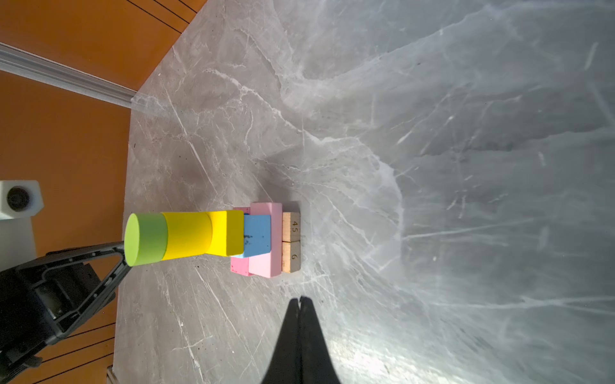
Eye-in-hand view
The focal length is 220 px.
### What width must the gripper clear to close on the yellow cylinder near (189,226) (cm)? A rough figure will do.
3 centimetres.

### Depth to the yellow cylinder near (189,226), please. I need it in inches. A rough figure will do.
6 inches.

